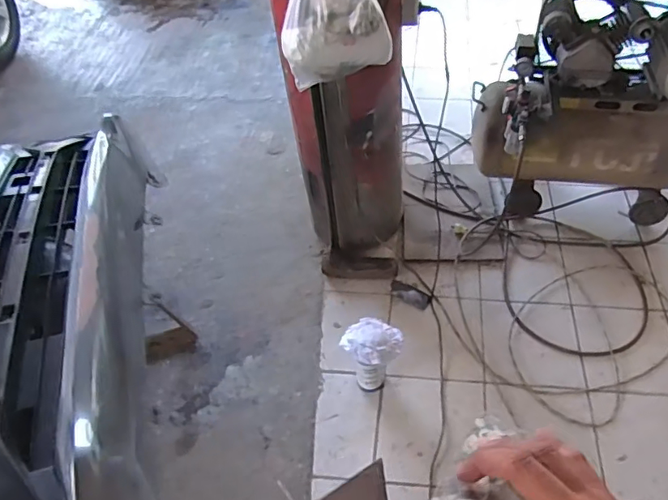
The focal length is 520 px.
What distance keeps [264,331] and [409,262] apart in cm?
58.2

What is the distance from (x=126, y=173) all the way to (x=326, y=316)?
85.4 cm

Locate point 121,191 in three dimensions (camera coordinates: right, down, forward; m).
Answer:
(-0.460, -0.130, 1.186)

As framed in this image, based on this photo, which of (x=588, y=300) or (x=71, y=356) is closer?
(x=71, y=356)

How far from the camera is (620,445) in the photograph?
145.9 cm

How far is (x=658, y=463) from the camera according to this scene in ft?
4.603

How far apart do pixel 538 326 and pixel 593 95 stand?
2.825 feet

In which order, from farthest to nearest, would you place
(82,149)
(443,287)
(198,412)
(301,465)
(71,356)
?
(443,287) → (198,412) → (301,465) → (82,149) → (71,356)

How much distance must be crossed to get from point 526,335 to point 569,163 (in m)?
0.641

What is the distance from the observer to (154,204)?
2334mm

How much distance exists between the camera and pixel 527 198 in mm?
2029

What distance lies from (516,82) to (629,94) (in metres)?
0.411

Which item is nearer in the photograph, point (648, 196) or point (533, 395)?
point (533, 395)

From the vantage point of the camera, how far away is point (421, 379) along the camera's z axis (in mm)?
1636

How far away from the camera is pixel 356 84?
1494mm

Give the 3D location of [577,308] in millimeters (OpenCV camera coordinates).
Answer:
(849, 203, 1765)

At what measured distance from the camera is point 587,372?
1.617 metres

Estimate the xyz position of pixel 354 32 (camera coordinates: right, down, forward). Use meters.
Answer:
(0.050, -0.521, 1.219)

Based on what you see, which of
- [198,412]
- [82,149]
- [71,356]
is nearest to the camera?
[71,356]

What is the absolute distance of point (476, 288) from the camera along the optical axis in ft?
6.106

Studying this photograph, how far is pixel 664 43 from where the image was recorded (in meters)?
1.574

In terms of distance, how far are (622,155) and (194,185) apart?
1.788m

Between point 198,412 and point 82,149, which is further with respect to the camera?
point 198,412
